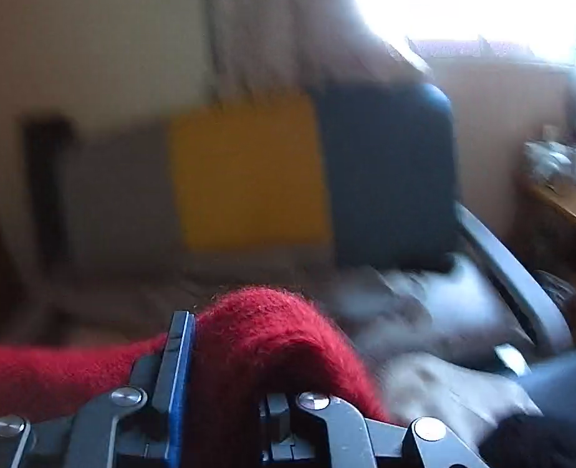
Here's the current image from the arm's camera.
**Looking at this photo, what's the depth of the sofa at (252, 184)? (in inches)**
The sofa at (252, 184) sits about 38.0 in away.

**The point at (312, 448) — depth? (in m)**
Close to 0.073 m.

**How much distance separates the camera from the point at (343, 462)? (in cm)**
It's about 6.3 cm away.

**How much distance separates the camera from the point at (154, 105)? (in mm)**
Looks like 980 mm.

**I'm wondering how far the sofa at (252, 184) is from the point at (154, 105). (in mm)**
~369 mm

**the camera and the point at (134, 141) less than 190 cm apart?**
Yes

